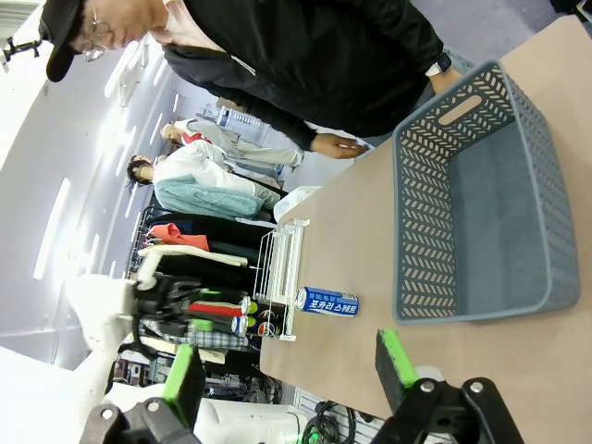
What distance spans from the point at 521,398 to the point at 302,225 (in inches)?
35.08

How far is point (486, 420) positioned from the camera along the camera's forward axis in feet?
0.235

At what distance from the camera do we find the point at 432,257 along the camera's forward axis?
1.565 feet

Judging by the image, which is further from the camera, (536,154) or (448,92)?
(448,92)

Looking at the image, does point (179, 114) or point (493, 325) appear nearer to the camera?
point (493, 325)

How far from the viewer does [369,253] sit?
739 mm

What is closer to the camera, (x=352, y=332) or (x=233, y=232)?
(x=352, y=332)

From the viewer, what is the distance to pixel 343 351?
0.725 m

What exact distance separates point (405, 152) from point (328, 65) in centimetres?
24.4

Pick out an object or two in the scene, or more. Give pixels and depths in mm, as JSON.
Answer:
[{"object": "blue can", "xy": [328, 302], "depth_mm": 713}]

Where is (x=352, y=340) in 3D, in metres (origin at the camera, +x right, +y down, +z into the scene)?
(0.124, 0.247, 0.704)

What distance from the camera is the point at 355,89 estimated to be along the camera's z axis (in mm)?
651

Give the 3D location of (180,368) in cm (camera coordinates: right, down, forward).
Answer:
(-4.4, 5.3, 11.4)

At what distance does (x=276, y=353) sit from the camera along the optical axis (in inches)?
43.05

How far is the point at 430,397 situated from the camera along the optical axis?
0.087 meters

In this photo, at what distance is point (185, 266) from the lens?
1447mm

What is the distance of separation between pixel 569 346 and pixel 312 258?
0.788m

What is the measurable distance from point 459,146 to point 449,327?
305mm
